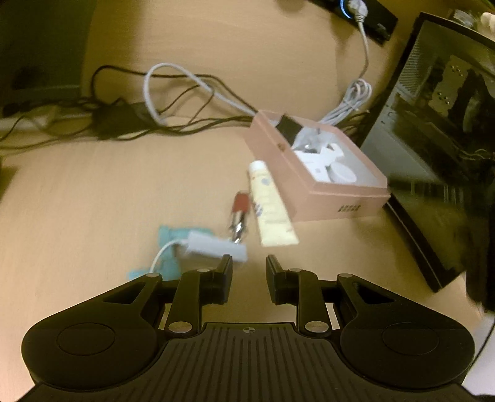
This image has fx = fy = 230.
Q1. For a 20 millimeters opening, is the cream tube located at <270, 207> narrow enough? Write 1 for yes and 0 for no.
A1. 0

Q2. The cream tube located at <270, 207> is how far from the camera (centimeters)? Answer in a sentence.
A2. Measured from the camera, the cream tube located at <270, 207> is 28.9 centimeters away.

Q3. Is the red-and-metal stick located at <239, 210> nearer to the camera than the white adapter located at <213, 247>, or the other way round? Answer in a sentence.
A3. Between the white adapter located at <213, 247> and the red-and-metal stick located at <239, 210>, the lens is nearest to the white adapter.

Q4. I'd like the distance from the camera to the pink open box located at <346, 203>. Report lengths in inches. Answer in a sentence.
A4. Along the camera's viewing axis, the pink open box located at <346, 203> is 12.6 inches out.

